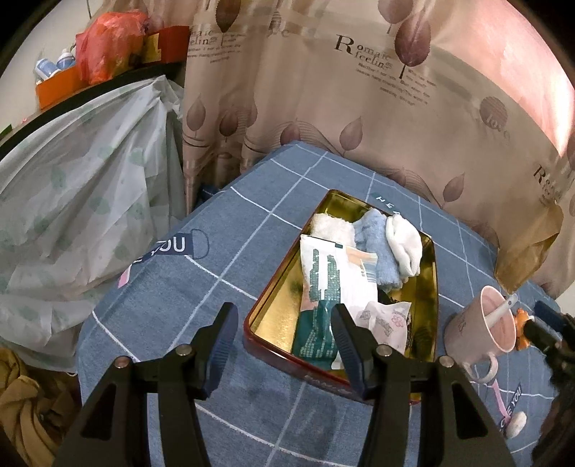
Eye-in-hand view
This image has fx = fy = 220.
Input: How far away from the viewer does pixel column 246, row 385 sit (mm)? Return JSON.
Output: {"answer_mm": 163}
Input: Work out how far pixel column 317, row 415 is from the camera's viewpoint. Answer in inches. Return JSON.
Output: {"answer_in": 6.0}
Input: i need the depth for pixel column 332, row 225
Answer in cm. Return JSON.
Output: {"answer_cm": 25.3}
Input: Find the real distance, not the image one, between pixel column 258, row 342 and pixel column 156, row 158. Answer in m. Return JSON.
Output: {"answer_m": 0.579}
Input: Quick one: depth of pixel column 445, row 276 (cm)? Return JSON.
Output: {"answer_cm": 29.6}
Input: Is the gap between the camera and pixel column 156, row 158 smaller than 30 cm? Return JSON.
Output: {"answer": false}
